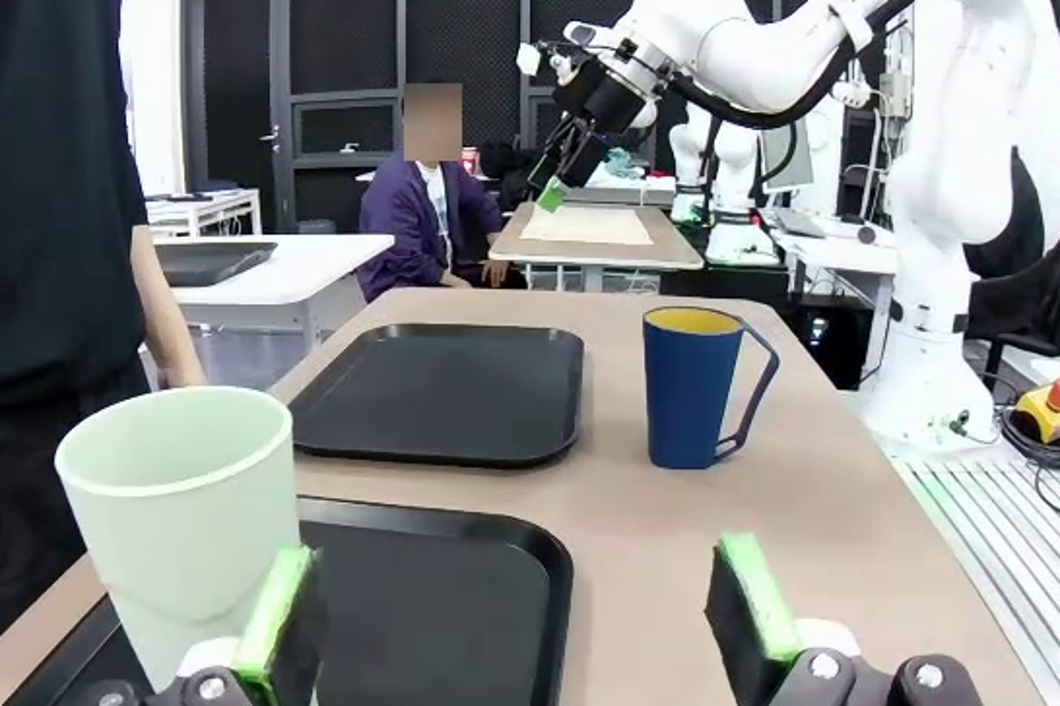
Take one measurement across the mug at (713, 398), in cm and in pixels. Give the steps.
Actual span ~ 12.3 cm
Endpoints: (710, 310), (716, 463)
Span in pixels = sqrt((716 - 710)**2 + (463 - 310)**2) = 153 px
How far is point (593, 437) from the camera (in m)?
0.599
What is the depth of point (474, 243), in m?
2.634
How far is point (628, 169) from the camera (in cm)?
376.1
